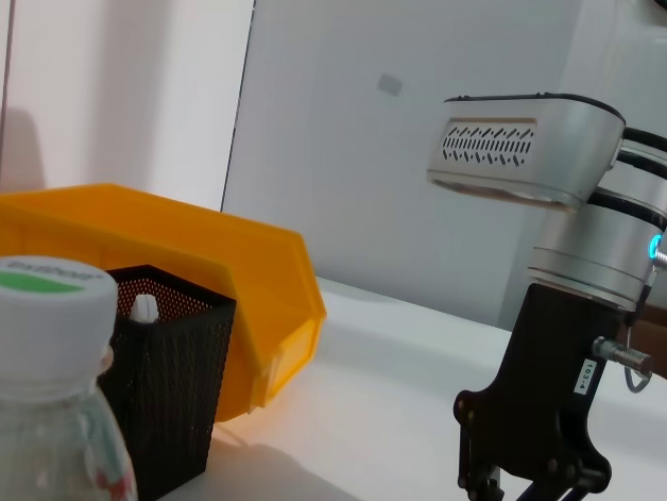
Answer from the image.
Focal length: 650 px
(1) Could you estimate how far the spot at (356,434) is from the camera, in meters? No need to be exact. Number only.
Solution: 0.47
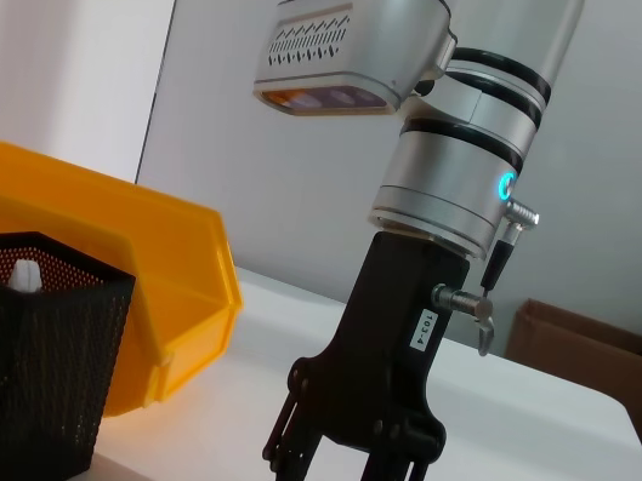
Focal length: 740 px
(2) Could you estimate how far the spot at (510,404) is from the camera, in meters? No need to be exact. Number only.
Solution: 0.67
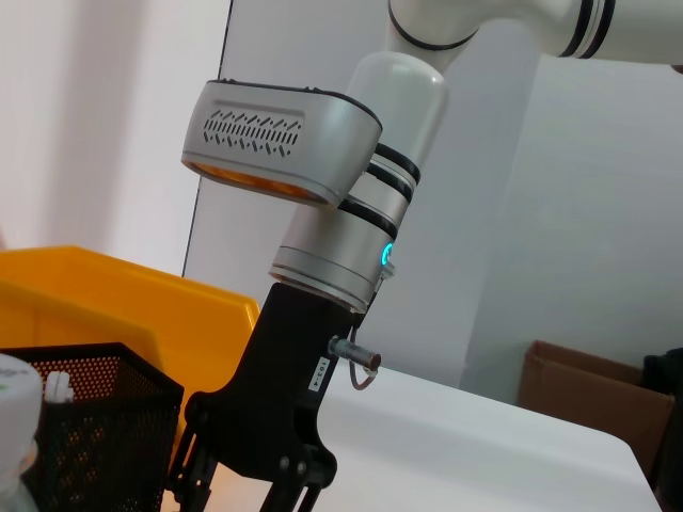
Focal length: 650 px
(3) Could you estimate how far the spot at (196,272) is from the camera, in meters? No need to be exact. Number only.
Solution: 0.91
